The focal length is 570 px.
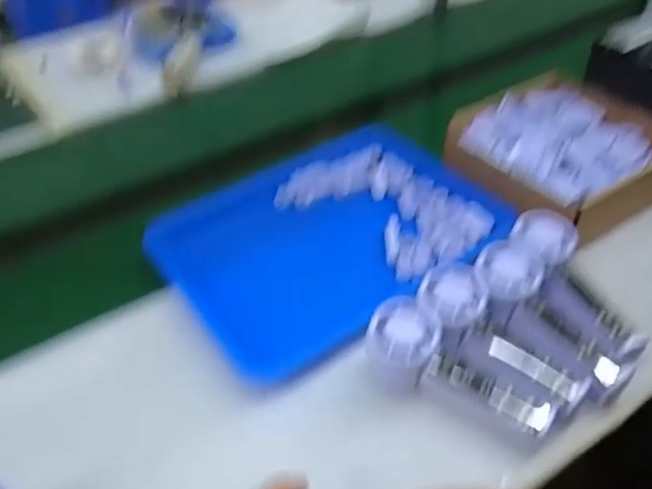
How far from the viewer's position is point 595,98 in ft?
2.298

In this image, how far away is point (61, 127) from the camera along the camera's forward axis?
842 mm

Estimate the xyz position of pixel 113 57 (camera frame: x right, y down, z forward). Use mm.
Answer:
(-358, -317, 958)

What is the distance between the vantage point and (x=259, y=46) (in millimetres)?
983

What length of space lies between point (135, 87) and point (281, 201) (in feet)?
1.271

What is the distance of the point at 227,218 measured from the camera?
655mm

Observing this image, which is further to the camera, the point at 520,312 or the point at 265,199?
the point at 265,199

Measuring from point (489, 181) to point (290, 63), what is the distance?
1.605ft

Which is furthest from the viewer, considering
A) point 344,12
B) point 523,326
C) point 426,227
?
point 344,12

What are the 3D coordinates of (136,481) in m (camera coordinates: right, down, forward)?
(-0.164, 0.206, 0.492)

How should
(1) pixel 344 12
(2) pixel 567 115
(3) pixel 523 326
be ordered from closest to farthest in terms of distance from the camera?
(3) pixel 523 326 < (2) pixel 567 115 < (1) pixel 344 12

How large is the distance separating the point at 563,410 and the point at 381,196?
33.0 cm

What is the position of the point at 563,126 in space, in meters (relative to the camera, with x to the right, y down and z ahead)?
(0.286, -0.143, 0.683)

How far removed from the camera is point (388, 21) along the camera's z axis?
1.043 m

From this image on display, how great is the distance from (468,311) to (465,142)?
25.3 cm

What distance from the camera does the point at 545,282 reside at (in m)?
0.520

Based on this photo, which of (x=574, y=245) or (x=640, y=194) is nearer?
(x=574, y=245)

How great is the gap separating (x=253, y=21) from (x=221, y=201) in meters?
0.525

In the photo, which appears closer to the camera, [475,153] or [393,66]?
[475,153]

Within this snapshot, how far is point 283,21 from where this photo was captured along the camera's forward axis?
3.380 ft

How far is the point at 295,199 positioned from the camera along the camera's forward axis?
2.231 ft

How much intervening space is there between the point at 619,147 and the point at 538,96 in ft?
0.381

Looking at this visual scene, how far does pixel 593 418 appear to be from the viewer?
1.470ft
